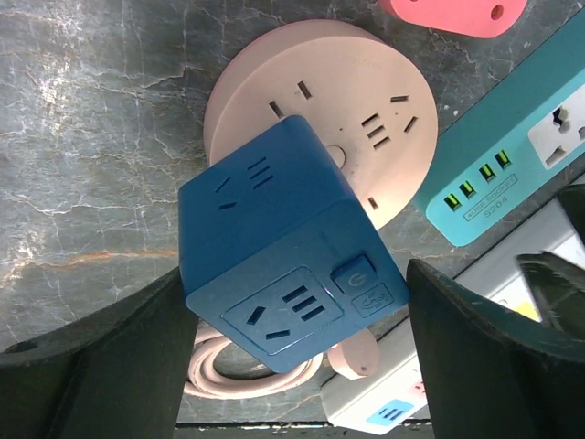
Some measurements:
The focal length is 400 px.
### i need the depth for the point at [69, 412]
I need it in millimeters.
66

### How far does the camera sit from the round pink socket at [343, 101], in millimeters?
153

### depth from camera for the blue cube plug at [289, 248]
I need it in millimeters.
111

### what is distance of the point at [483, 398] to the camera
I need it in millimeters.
83

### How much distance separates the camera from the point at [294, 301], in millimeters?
122

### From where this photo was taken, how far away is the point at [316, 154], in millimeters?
124

